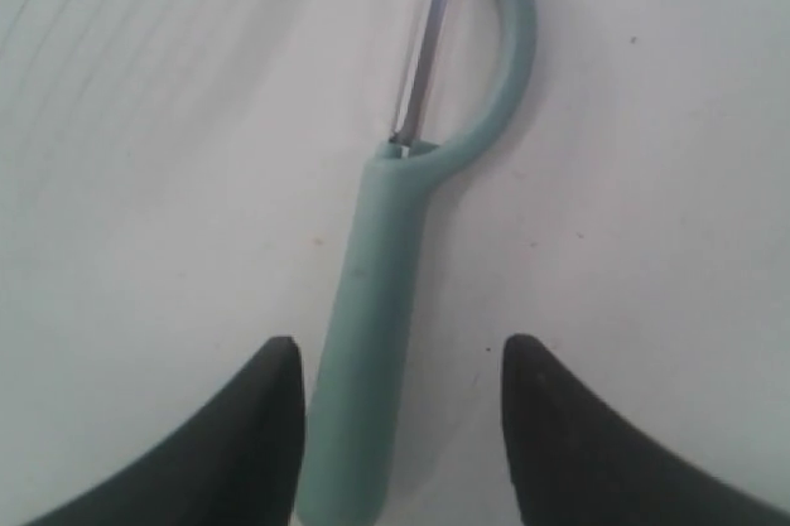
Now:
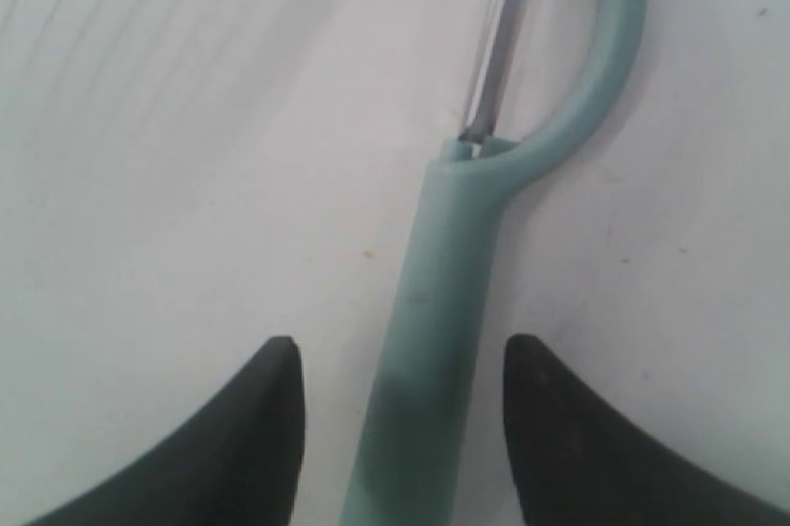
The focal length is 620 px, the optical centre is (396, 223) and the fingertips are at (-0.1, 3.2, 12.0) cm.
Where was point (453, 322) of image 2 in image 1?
[387, 296]
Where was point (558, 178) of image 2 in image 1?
[474, 177]
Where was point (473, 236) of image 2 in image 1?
[403, 222]
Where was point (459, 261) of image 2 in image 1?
[392, 244]
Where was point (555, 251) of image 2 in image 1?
[474, 238]
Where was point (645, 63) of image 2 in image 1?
[541, 78]
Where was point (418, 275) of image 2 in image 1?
[357, 257]
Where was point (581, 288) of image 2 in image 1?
[496, 269]
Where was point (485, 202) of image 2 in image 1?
[413, 193]
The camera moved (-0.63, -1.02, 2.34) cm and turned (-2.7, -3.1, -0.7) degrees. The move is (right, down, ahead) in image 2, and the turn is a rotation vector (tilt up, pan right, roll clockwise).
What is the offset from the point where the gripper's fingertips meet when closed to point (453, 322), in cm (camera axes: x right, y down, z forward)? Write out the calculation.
Match in image 1: (387, 296)
Lens distortion: small
Without the rotation = (387, 296) rotated by (2.7, 3.1, 0.7) degrees = (420, 267)
Parallax in y = 267 - 322 = -55 px
Pixels from centre = 267 - 223 = 44 px
Depth = (focal length * move down - pixels from centre * move ahead) / parallax = (620 * (-1.02) - 44 * 2.34) / (-55) = (-632.4 - 102.96) / (-55) = -735.36 / (-55) = 13.4 cm
Right of the camera = (x - centre x) * depth / focal length = (453 - 396) * 13.4 / 620 = 1.2 cm
Down from the camera = (y - centre y) * depth / focal length = (322 - 223) * 13.4 / 620 = 2.1 cm
From the fingertips = (right, down, depth) - fingertips = (1.2, 2.1, 13.4) - (-0.1, 3.2, 12.0) = (1.3, -1.1, 1.4) cm
Would closing now pinch that exact spot? no
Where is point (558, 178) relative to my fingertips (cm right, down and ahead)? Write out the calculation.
Match in image 1: (474, 177)
Lens distortion: small
Without the rotation = (474, 177) rotated by (2.7, 3.1, 0.7) degrees = (510, 148)
Parallax in x = 510 - 558 = -48 px
Pixels from centre = 510 - 396 = 114 px
Depth = (focal length * move right - pixels from centre * move ahead) / parallax = (620 * (-0.63) - 114 * 2.34) / (-48) = (-390.6 - 266.76) / (-48) = -657.36 / (-48) = 13.7 cm
Right of the camera = (x - centre x) * depth / focal length = (558 - 396) * 13.7 / 620 = 3.6 cm
Down from the camera = (y - centre y) * depth / focal length = (178 - 223) * 13.7 / 620 = -1.0 cm
From the fingertips = (right, down, depth) - fingertips = (3.6, -1.0, 13.7) - (-0.1, 3.2, 12.0) = (3.7, -4.2, 1.7) cm
Would closing now pinch that exact spot? no
